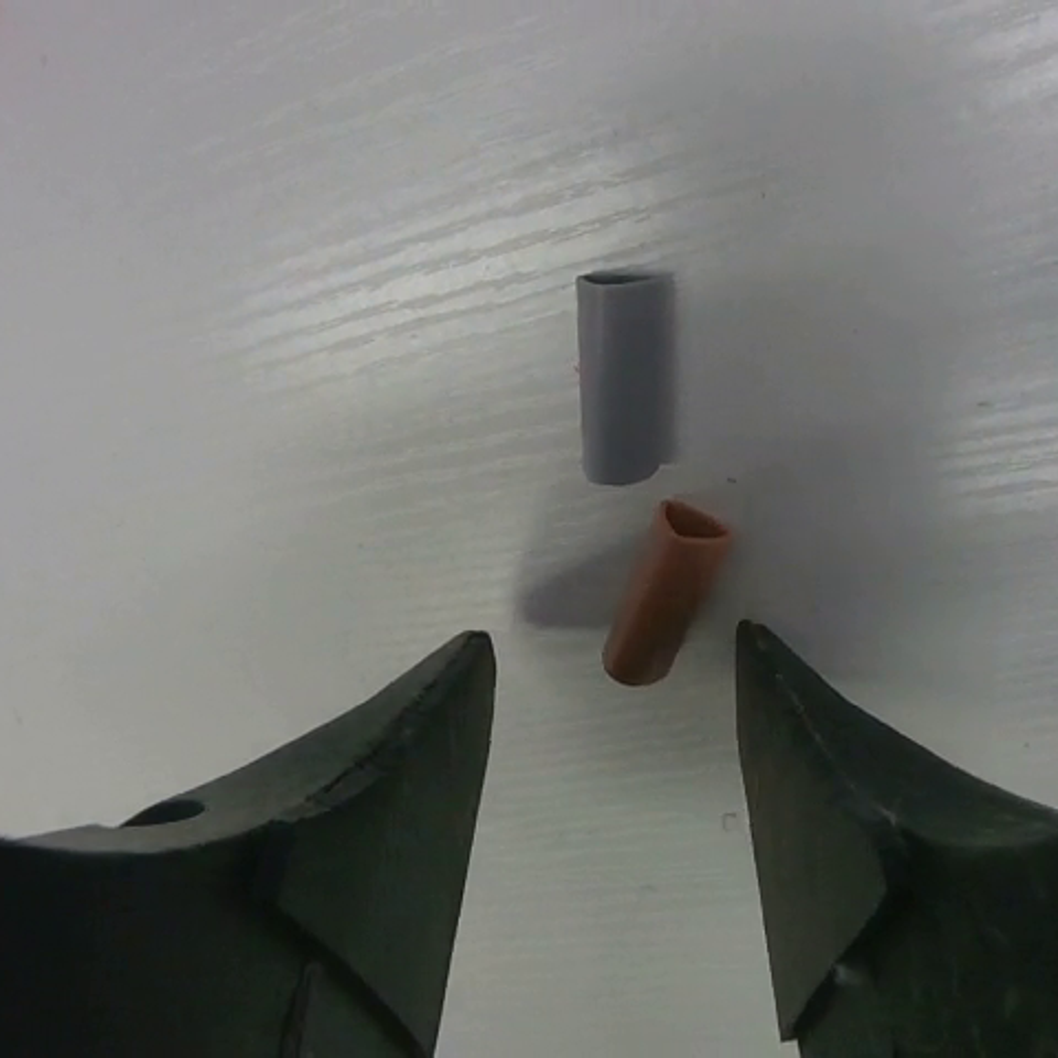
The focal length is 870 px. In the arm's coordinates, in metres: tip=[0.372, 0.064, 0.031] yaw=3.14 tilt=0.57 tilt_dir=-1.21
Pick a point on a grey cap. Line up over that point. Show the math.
Grey cap: pixel (622, 307)
Spot straight below the gripper: (614, 644)
Offset right in the picture ≈ 0.004 m
Offset up in the picture ≈ 0.057 m
Picture right, in the arm's axes = (cos(yaw), sin(yaw)) = (cos(3.14), sin(3.14)) = (-1.000, 0.002)
Picture up, in the arm's axes = (-sin(yaw), cos(yaw)) = (-0.002, -1.000)
Move = offset right × picture right + offset up × picture up = 0.004 × (-1.000, 0.002) + 0.057 × (-0.002, -1.000) = (-0.004, -0.057) m
Target = tip + move = (0.372, 0.064) + (-0.004, -0.057) = (0.368, 0.007) m
Length of the move = √((-0.004)² + (-0.057)²) = 0.057 m
Lined up to begin with (within 0.02 m)? 0.057 ≥ 0.02, so no
